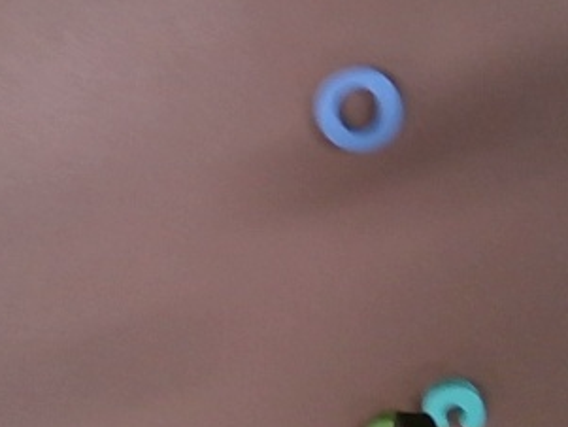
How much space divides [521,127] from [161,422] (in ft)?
0.68

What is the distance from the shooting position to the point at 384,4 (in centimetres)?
28.7

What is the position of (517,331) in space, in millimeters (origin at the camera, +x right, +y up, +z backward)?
(99, -50, -324)

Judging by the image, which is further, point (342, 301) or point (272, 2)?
point (342, 301)

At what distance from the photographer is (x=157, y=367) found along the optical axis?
1.105 feet

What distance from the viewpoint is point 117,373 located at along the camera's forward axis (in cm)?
33.9

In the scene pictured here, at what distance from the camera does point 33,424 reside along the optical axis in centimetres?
34.8

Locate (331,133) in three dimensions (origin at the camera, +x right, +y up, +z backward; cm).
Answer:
(1.9, 3.3, -29.8)

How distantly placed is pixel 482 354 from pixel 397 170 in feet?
0.29

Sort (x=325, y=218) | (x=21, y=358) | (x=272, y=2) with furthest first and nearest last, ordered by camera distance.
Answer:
(x=21, y=358) > (x=325, y=218) > (x=272, y=2)

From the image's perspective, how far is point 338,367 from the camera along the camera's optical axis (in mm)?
333

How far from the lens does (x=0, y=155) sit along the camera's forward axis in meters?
0.31

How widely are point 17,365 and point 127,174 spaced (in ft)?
0.36

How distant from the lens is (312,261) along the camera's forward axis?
31.9cm

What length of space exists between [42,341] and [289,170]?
141mm

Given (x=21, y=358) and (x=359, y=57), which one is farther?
(x=21, y=358)

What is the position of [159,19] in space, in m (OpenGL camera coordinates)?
(-0.051, 0.079, -0.292)

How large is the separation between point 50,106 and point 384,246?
6.07 inches

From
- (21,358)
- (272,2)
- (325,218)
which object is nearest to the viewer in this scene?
(272,2)

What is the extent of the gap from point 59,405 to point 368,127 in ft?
0.64

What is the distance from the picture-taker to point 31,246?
0.32m

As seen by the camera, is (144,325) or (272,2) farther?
(144,325)

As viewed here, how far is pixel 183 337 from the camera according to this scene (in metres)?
0.33
